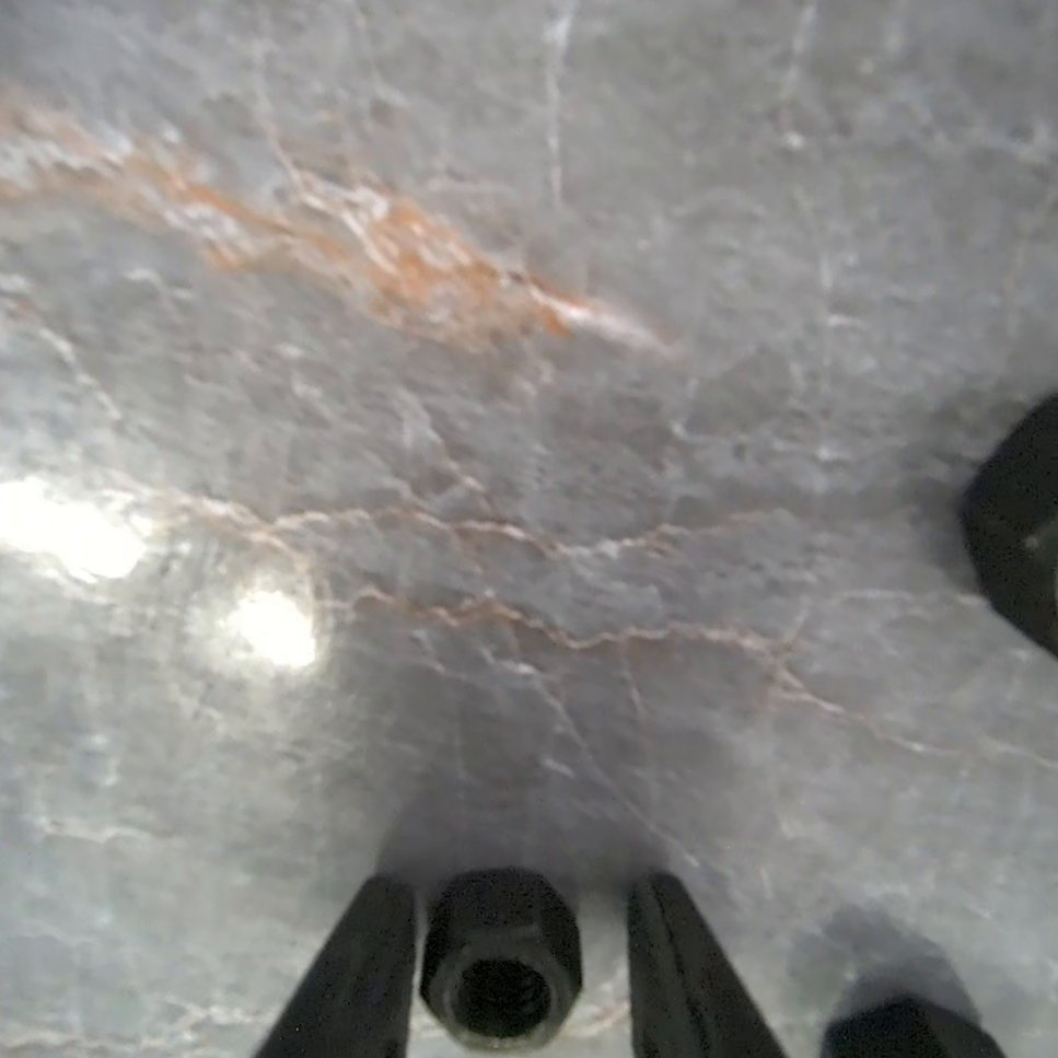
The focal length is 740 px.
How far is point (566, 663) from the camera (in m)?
0.085
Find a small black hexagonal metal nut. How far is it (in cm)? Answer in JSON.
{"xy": [503, 931], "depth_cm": 8.7}
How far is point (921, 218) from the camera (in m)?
0.071
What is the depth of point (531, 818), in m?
0.091
